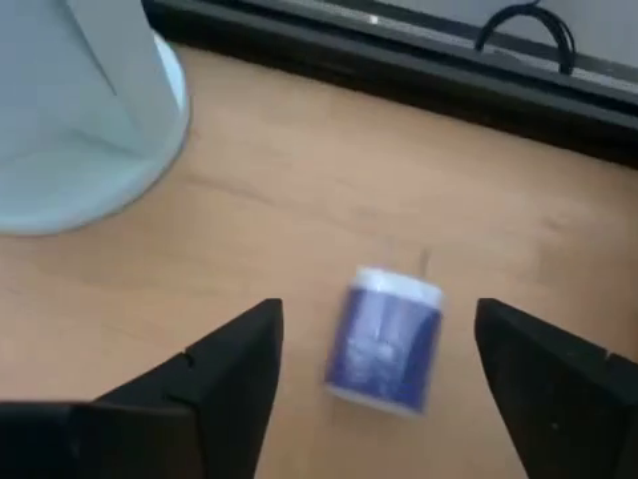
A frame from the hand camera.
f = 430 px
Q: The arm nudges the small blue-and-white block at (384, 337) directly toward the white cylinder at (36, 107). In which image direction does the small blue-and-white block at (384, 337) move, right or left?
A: left
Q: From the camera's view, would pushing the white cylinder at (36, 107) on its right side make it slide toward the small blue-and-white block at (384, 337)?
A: no
